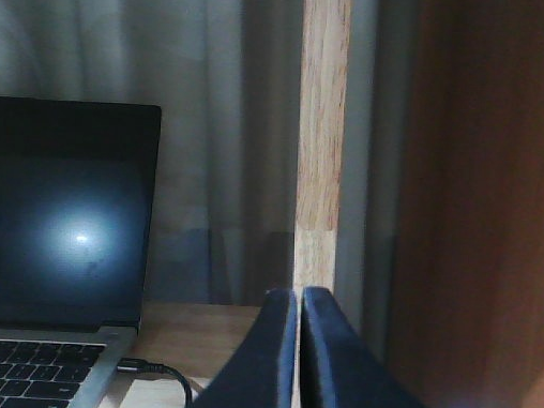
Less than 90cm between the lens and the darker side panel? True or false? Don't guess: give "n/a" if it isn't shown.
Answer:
True
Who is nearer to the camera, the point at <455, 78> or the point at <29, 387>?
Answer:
point at <29, 387>
